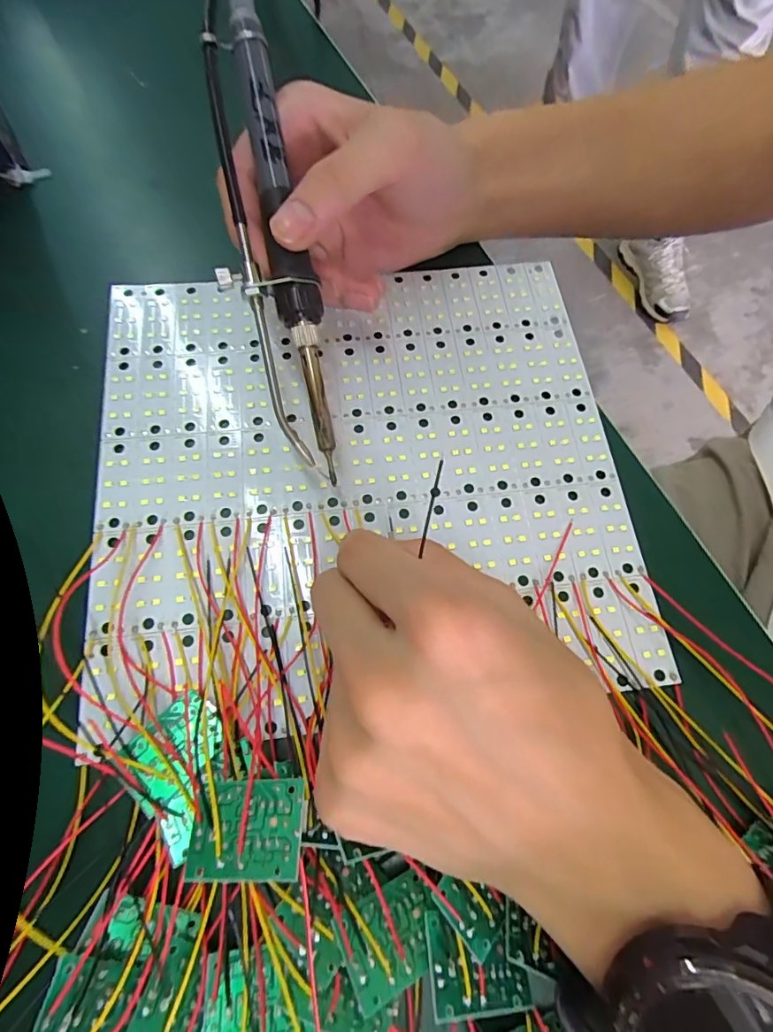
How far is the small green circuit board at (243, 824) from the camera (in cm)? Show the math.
Edges: (192, 829), (305, 828)
Physical span ≈ 3.4 cm
Apparent span = √((305 - 192)² + (829 - 828)²) = 113 px
Focal length ≈ 500 px
Distance from the camera = focal length · physical span / apparent span = 500 · 3.4 / 113 = 15.0 cm
